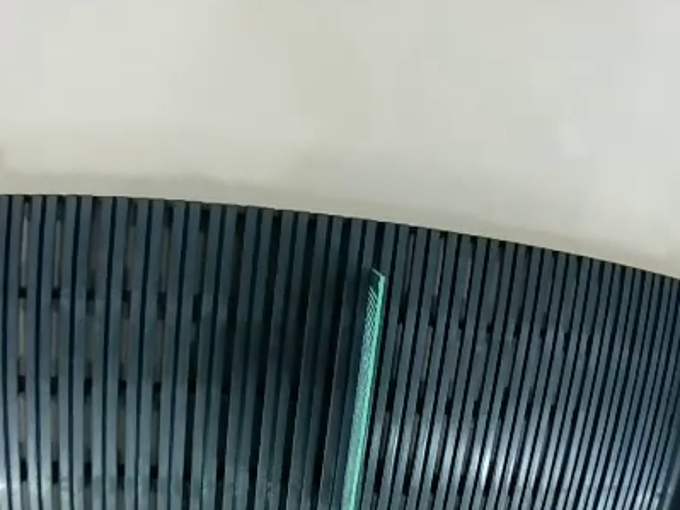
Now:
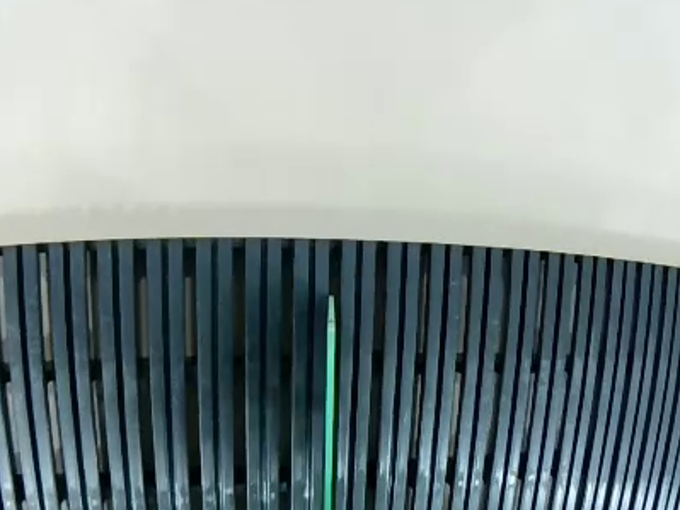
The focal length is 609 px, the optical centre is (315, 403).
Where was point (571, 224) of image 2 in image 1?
[552, 230]
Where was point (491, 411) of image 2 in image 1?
[482, 365]
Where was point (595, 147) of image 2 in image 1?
[576, 173]
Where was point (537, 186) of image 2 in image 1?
[528, 200]
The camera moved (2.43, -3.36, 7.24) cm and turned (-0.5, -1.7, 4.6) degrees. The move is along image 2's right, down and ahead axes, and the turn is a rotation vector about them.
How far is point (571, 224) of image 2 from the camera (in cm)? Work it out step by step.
Same point in image 1: (552, 230)
Lens distortion: too large to triangulate
Depth by eye ≈ 23.6 cm
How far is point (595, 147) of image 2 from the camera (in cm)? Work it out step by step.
Same point in image 1: (576, 173)
Lens distortion: too large to triangulate
Depth by eye ≈ 22.9 cm
